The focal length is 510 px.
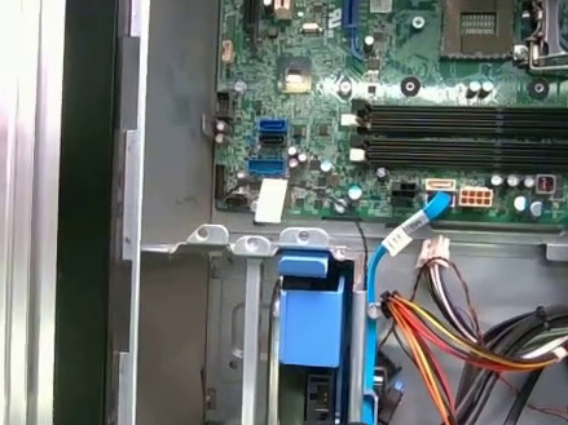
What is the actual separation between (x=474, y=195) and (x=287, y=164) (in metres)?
0.113

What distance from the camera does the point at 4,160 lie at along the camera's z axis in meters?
0.375

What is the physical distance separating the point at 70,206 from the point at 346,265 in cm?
9.7

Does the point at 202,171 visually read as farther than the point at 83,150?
Yes

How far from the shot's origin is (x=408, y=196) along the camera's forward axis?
0.975 feet

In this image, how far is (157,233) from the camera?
0.822 feet

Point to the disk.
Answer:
(315, 317)

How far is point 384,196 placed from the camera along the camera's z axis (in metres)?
0.311

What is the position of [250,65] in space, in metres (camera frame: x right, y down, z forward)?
(-0.021, -0.092, 0.329)

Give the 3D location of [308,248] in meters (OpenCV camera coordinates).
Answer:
(0.009, 0.013, 0.176)

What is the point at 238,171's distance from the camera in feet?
1.061

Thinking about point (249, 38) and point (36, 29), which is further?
point (36, 29)

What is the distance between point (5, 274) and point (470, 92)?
338mm

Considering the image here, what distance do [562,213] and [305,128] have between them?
16.1cm

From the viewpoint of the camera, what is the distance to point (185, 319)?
0.293 meters

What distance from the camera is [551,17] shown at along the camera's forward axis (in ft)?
0.962

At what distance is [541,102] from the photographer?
29.9 centimetres

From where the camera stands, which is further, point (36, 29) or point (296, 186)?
point (36, 29)
